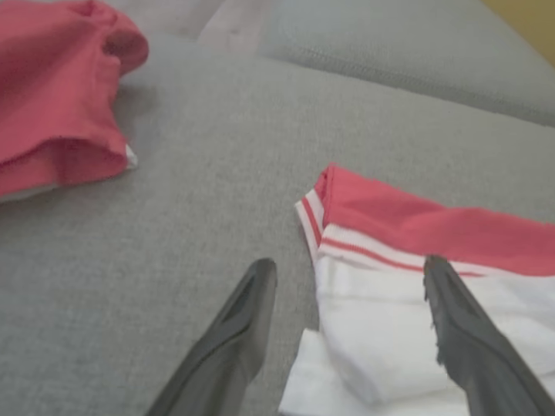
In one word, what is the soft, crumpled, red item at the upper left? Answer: Cloth
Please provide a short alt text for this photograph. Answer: A gripper is positioned over a red and white cloth on a grey upholstered surface, with a red cloth to the left.
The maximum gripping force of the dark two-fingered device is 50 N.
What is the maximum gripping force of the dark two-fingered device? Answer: 50 N
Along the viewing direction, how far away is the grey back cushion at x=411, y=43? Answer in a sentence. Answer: Its depth is about 55.0 cm.
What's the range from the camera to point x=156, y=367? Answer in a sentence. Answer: It's roughly 14.0 cm from the lens.
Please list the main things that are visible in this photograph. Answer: Red cloth, red and white cloth, grey upholstery, gripper fingers
